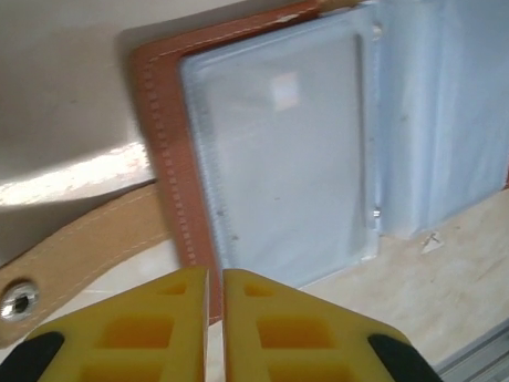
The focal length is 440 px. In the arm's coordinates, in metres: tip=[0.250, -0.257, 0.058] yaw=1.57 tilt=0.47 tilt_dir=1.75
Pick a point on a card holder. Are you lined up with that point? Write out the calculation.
Card holder: at (287, 148)
Going straight down, the gripper lands at: (152, 199)
Error right in the picture ≈ 0.040 m
Error up in the picture ≈ 0.012 m
Picture right, in the arm's axes = (cos(yaw), sin(yaw)) = (cos(1.57), sin(1.57)) = (0.001, 1.000)
Picture up, in the arm's axes = (-sin(yaw), cos(yaw)) = (-1.000, 0.001)
Move = error right × picture right + error up × picture up = 0.040 × (0.001, 1.000) + 0.012 × (-1.000, 0.001) = (-0.012, 0.040) m
New position = tip + move = (0.250, -0.257) + (-0.012, 0.040) = (0.238, -0.217) m
Length of the move = √((-0.012)² + 0.040²) = 0.042 m
Lined up (within 0.02 m)? 0.042 ≥ 0.02, so no
